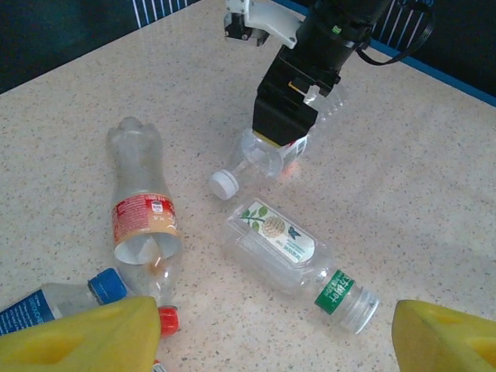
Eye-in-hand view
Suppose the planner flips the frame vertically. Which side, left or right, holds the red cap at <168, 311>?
Left
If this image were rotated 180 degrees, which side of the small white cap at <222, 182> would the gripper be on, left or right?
Left
